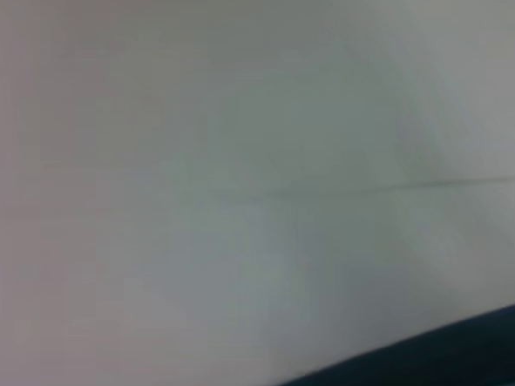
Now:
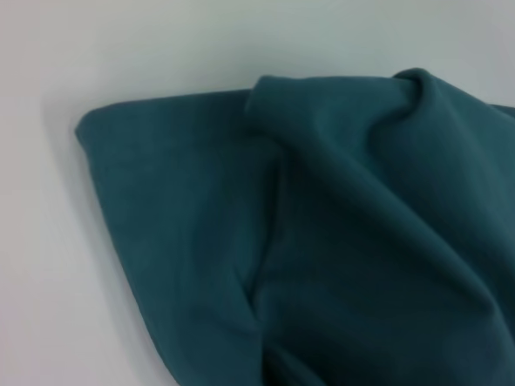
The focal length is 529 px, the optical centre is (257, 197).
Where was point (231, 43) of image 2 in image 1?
[186, 371]
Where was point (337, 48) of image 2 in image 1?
[279, 334]
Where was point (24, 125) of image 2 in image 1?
out of view
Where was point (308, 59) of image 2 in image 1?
[255, 356]
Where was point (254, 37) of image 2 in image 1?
[205, 356]
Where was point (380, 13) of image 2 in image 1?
[311, 283]
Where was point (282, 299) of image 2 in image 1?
out of view
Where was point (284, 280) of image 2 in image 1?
out of view
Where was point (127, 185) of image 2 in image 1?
out of view
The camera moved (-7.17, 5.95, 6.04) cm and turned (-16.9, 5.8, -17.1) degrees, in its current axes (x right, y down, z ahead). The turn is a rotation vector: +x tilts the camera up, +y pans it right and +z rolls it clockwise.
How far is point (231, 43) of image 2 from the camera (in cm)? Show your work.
Same point in image 1: (186, 371)
Lens distortion: small
Without the rotation = (186, 371) rotated by (16.9, -5.8, 17.1) degrees = (111, 178)
Disparity in y = 178 - 43 = 135 px
Pixels from centre = 178 - 197 = -19 px
Depth = (focal length · move down - pixels from centre · move ahead) / disparity = (529 · 5.95 - (-19) · 6.04) / 135 = (3147.55 - (-114.76)) / 135 = 3262.31 / 135 = 24.2 cm
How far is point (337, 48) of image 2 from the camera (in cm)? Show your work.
Same point in image 1: (279, 334)
Lens distortion: small
Without the rotation = (279, 334) rotated by (16.9, -5.8, 17.1) degrees = (209, 170)
Disparity in x = 209 - 337 = -128 px
Pixels from centre = 209 - 257 = -48 px
Depth = (focal length · move right - pixels from centre · move ahead) / disparity = (529 · (-7.17) - (-48) · 6.04) / (-128) = (-3792.93 - (-289.92)) / (-128) = -3503.01 / (-128) = 27.4 cm
